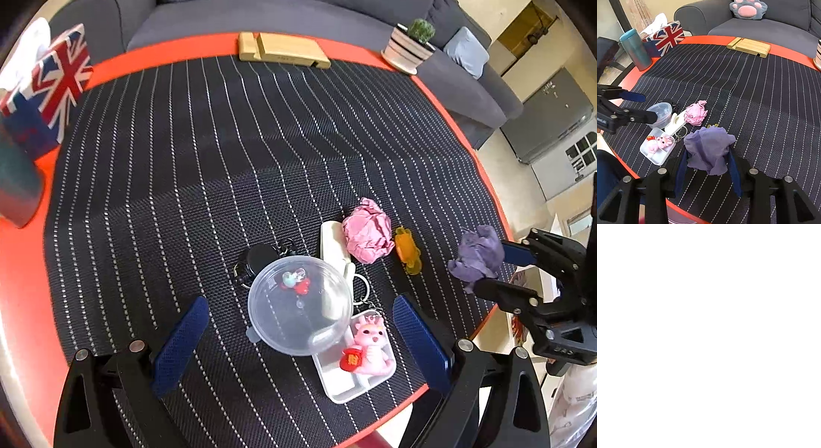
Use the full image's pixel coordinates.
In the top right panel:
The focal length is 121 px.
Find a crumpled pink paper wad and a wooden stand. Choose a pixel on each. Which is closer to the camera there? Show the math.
Crumpled pink paper wad: at (696, 113), depth ~ 18.9 cm
Wooden stand: at (748, 46), depth ~ 30.0 cm
Compare the depths: 18.9 < 30.0
Answer: crumpled pink paper wad
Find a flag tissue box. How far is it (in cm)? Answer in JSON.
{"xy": [665, 36], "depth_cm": 35.3}
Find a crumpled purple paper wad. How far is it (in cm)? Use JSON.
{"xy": [708, 147], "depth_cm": 10.8}
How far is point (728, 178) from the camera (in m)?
0.160
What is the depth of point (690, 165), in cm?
11.5
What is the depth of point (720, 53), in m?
0.321
